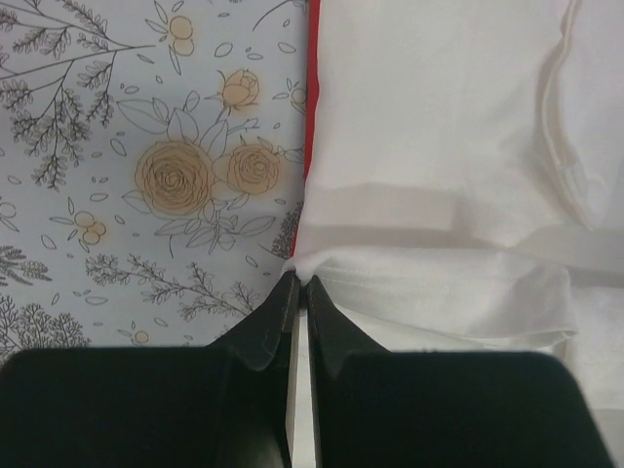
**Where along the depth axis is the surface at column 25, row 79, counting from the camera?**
Maybe 17.7 cm.

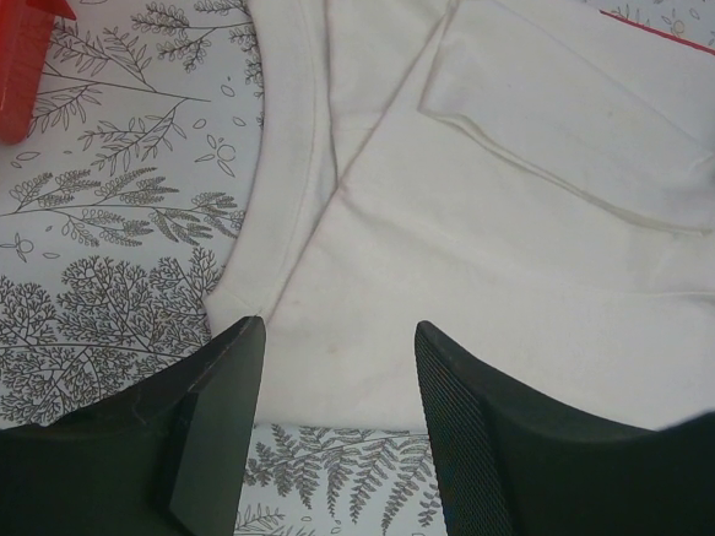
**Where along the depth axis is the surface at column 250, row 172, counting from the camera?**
Maybe 22.8 cm.

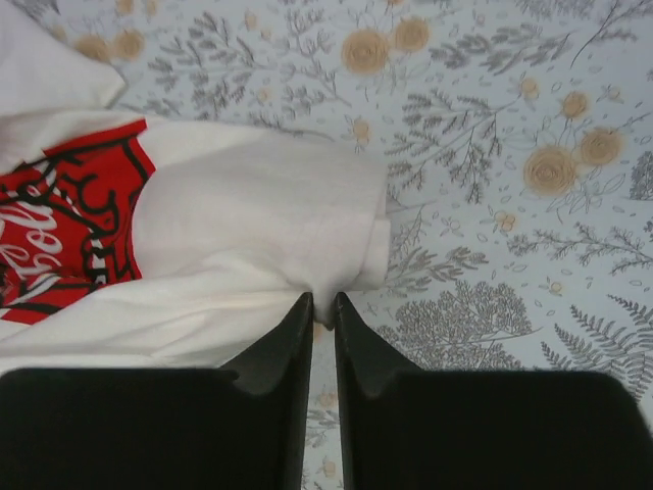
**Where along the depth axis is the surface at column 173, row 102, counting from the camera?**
Maybe 36.7 cm.

